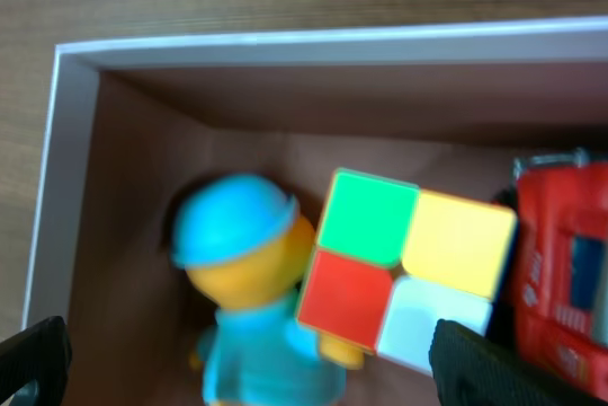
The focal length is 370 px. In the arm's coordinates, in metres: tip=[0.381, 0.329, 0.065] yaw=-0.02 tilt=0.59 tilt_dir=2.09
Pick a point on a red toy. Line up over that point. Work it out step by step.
Red toy: at (566, 305)
Spot straight below the gripper: (288, 305)
Gap right in the image ≈ 0.075 m
Gap up in the image ≈ 0.009 m
Image right, in the arm's axes = (cos(yaw), sin(yaw)) = (cos(-0.02), sin(-0.02)) = (1.000, -0.020)
Image up, in the arm's axes = (-sin(yaw), cos(yaw)) = (0.020, 1.000)
Move = gap right × image right + gap up × image up = 0.075 × (1.000, -0.020) + 0.009 × (0.020, 1.000) = (0.075, 0.007) m
New position = tip + move = (0.381, 0.329) + (0.075, 0.007) = (0.456, 0.336) m
Distance to move = √(0.075² + 0.007²) = 0.075 m
Lined up before the move (within 0.02 m)? 0.075 ≥ 0.02, so no
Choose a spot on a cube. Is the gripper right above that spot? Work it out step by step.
Cube: at (403, 282)
Spot straight below the gripper: (288, 305)
Gap right in the image ≈ 0.038 m
Gap up in the image ≈ 0.013 m
Image right, in the arm's axes = (cos(yaw), sin(yaw)) = (cos(-0.02), sin(-0.02)) = (1.000, -0.020)
Image up, in the arm's axes = (-sin(yaw), cos(yaw)) = (0.020, 1.000)
Move = gap right × image right + gap up × image up = 0.038 × (1.000, -0.020) + 0.013 × (0.020, 1.000) = (0.038, 0.012) m
New position = tip + move = (0.381, 0.329) + (0.038, 0.012) = (0.419, 0.341) m
Distance to move = √(0.038² + 0.012²) = 0.040 m
Lined up (within 0.02 m)? 0.040 ≥ 0.02, so no
